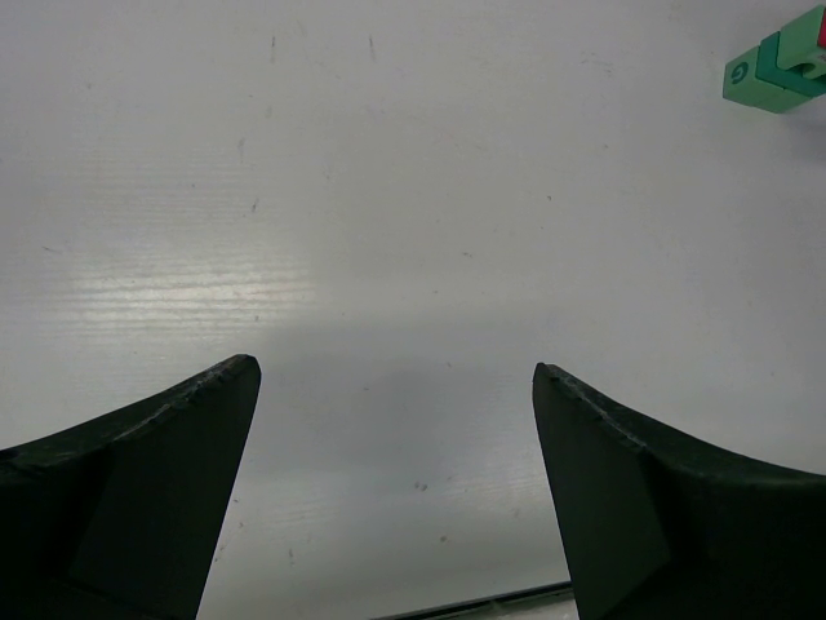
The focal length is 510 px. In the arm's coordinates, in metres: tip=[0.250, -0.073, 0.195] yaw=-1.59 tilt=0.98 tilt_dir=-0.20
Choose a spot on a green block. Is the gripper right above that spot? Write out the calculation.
Green block: pixel (798, 52)
Going straight down, the gripper lands at: (328, 359)
Gap right in the image ≈ 0.315 m
Gap up in the image ≈ 0.218 m
Image right, in the arm's axes = (cos(yaw), sin(yaw)) = (cos(-1.59), sin(-1.59)) = (-0.019, -1.000)
Image up, in the arm's axes = (-sin(yaw), cos(yaw)) = (1.000, -0.019)
Move = gap right · image right + gap up · image up = 0.315 · (-0.019, -1.000) + 0.218 · (1.000, -0.019) = (0.212, -0.319) m
New position = tip + move = (0.250, -0.073) + (0.212, -0.319) = (0.462, -0.392) m
Length of the move = √(0.212² + (-0.319)²) = 0.383 m
Lined up (within 0.02 m)? 0.383 ≥ 0.02, so no
